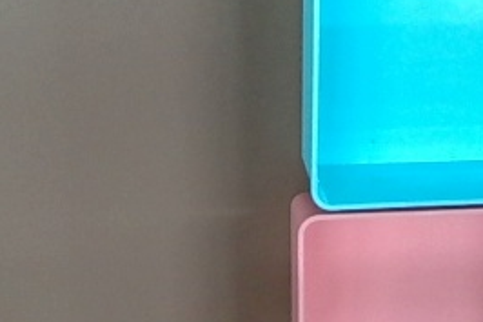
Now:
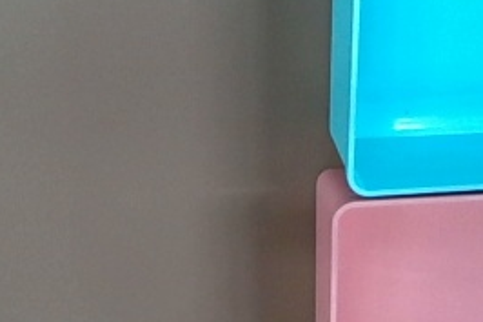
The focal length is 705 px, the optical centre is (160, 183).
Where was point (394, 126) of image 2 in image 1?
[359, 153]
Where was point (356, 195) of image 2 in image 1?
[320, 209]
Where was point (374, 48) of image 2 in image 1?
[342, 82]
